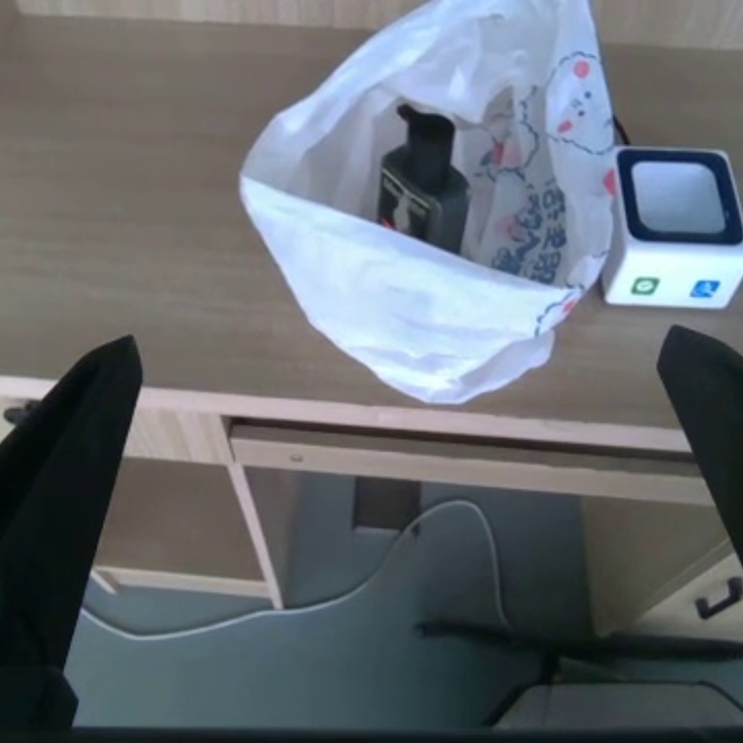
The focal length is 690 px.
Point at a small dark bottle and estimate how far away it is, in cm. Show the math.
Location: (424, 184)
Edge pixels: (382, 170), (467, 187)
Apparent size = sqrt((467 - 382)**2 + (187 - 170)**2) = 87 px
Actual size ~ 5.9 cm
Depth = focal length * actual size / apparent size = 690 * 5.9 / 87 = 46.8 cm
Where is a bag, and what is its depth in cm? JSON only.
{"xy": [442, 318], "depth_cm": 43.4}
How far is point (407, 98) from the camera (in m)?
0.589
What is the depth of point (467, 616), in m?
1.088
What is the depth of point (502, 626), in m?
1.079
